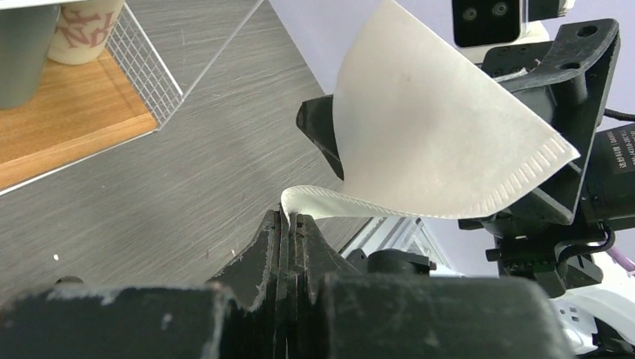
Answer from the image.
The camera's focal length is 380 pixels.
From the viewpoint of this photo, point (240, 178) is 506 millimetres away.
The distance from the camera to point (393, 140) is 145 millimetres.
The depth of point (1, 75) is 284 millimetres.
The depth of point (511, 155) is 125 millimetres.
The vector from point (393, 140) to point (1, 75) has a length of 322 millimetres.
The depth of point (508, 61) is 212 millimetres.
